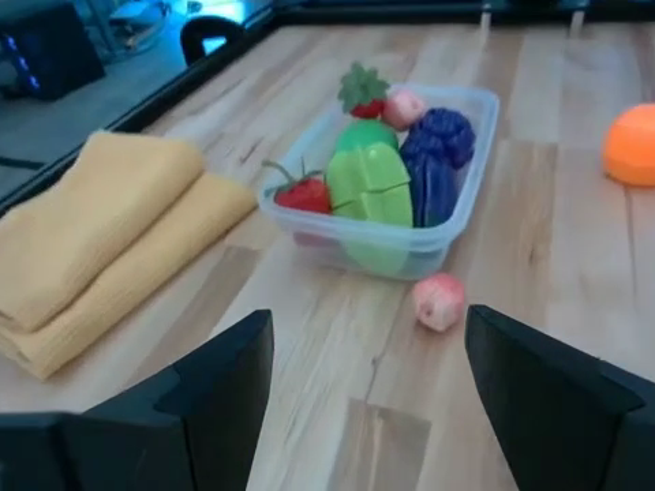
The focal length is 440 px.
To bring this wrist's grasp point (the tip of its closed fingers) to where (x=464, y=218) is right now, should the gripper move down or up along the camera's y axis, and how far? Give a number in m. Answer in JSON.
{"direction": "up", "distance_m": 0.034}

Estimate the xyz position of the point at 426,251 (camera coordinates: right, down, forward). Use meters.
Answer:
(0.051, 0.003, 0.230)

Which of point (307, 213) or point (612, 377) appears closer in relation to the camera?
point (612, 377)

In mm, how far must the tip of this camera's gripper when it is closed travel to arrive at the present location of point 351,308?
149

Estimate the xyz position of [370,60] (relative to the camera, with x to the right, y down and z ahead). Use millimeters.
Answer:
(52, -225, 541)

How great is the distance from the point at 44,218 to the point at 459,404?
0.298 metres

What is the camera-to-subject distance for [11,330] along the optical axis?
242 mm

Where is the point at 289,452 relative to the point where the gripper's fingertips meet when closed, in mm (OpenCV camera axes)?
(-27, 74, 91)

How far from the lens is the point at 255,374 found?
0.287 feet

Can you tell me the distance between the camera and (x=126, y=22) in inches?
146.92

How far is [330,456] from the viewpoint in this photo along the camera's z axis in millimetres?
196

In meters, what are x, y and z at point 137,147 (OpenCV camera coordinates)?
(-0.154, -0.079, 0.356)

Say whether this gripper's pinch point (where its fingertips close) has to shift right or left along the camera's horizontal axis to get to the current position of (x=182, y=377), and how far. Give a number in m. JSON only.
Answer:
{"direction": "left", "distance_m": 0.033}

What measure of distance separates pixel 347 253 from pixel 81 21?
11.648 feet

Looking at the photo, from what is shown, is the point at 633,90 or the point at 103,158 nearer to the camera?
the point at 103,158

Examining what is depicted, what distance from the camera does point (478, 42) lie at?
53.6 centimetres

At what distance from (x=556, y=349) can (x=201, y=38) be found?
0.661 m

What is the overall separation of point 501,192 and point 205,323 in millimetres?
223

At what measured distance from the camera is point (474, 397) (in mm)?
208

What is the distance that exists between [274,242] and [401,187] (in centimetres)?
10.1

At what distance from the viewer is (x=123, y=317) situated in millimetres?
274

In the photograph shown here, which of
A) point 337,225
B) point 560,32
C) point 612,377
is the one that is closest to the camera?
point 612,377

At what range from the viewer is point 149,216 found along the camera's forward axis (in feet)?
1.030

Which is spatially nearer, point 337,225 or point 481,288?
point 337,225

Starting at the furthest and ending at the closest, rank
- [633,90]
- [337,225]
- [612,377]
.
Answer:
[633,90], [337,225], [612,377]

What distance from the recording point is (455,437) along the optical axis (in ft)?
0.642

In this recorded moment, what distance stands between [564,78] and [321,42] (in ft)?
1.045
